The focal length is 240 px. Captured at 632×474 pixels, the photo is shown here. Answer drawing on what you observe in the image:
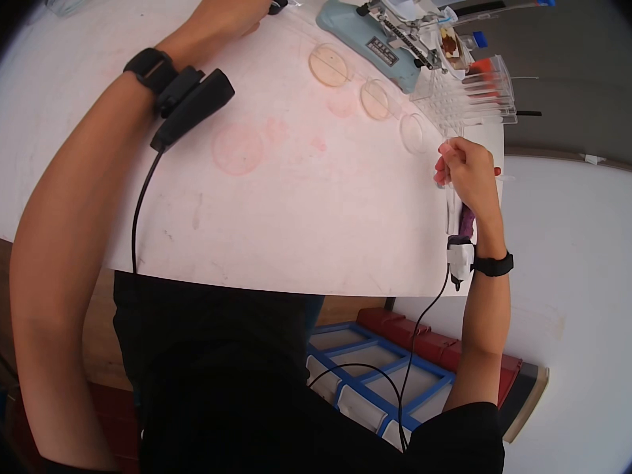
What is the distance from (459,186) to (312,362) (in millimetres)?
936

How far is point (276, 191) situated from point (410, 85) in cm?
28.0

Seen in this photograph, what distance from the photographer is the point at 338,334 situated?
48.57 inches

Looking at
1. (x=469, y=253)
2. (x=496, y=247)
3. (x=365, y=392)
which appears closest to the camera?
(x=496, y=247)

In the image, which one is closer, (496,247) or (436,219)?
(496,247)

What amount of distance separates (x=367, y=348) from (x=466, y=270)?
975 mm

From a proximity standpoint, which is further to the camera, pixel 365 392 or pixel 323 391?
pixel 323 391

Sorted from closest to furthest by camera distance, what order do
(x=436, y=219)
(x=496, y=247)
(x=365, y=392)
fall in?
(x=496, y=247)
(x=436, y=219)
(x=365, y=392)

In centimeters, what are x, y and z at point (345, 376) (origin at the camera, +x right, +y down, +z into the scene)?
(10.9, 54.2, 83.1)

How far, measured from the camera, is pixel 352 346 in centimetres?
112.5

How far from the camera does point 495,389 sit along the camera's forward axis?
0.702 ft

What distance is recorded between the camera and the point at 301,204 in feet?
0.832

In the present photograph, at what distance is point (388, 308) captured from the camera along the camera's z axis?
5.439 feet

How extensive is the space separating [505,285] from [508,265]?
0.030 metres

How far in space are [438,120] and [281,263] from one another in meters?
0.391

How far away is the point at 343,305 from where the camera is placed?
55.38 inches

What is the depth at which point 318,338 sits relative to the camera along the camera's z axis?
1.167 m

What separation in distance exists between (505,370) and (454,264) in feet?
2.921

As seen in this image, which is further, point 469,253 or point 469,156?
point 469,253

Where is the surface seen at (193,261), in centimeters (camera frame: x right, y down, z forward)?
(-10.8, 2.1, 19.5)

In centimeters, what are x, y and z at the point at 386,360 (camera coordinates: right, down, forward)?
(32.9, 58.2, 100.6)

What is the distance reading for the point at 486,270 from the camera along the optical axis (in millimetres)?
269

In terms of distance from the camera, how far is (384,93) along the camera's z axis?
0.973ft
